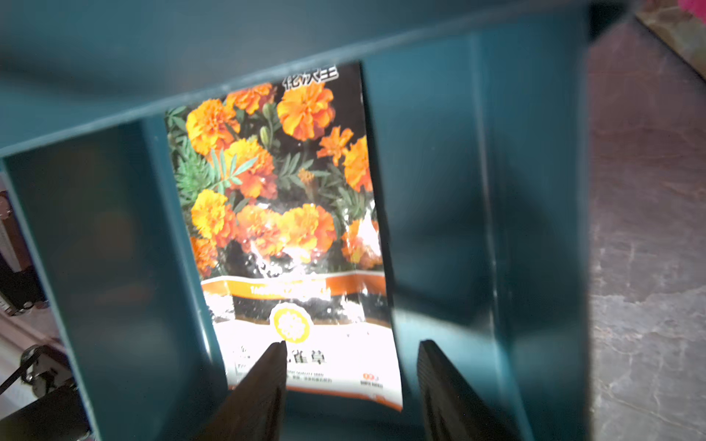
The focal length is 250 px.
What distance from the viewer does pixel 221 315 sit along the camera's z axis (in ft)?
0.497

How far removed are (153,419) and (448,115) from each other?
20.1 cm

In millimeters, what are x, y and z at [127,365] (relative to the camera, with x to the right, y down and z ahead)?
(-109, 69, 121)

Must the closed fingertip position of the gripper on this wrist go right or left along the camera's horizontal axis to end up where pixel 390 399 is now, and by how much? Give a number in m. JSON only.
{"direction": "right", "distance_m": 0.022}

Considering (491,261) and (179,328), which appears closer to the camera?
(491,261)

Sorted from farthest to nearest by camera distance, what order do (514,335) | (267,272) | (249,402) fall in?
(267,272), (514,335), (249,402)

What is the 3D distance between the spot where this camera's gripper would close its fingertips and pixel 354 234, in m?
0.049

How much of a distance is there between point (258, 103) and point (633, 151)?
0.220 meters

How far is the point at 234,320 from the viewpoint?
5.87 inches

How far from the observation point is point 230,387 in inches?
6.29

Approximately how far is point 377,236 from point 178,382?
142 millimetres

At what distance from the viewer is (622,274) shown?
6.19 inches

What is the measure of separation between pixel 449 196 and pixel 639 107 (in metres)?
0.146

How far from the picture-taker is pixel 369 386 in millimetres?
135

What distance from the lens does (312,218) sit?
123 millimetres

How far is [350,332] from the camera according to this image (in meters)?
0.130

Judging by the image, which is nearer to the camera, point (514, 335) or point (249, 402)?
point (249, 402)

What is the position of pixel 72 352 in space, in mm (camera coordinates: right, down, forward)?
(-117, 54, 104)

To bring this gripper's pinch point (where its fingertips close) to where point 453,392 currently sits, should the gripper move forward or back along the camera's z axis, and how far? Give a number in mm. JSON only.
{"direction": "back", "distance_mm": 25}

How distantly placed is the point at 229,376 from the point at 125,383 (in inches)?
2.14

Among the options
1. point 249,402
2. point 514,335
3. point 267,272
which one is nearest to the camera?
point 249,402

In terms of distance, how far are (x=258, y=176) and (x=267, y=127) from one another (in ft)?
0.074

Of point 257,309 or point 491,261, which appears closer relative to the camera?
point 491,261

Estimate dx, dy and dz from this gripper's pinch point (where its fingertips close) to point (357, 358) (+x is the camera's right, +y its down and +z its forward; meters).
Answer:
(0.004, 0.021, 0.038)

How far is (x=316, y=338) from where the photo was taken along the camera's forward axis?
0.447 feet

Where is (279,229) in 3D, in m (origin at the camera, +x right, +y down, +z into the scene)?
(-0.036, 0.006, 0.127)

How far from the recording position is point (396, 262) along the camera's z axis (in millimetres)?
119
